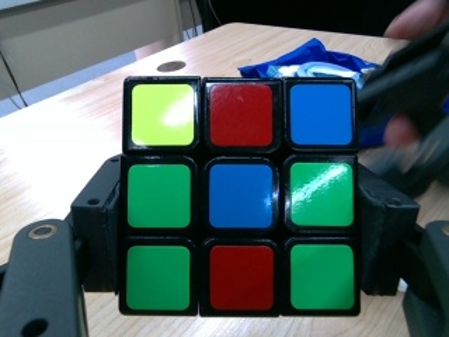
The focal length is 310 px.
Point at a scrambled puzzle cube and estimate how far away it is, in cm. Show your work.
Position in the image: (239, 228)
Edges: (119, 196), (357, 196)
Apparent size = 357 - 119 = 238 px
Physical size ≈ 6.1 cm
Distance from the camera = focal length · physical size / apparent size = 310 · 6.1 / 238 = 7.9 cm
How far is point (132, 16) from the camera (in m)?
1.61
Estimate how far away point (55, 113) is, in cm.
42.1
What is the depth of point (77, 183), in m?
0.29
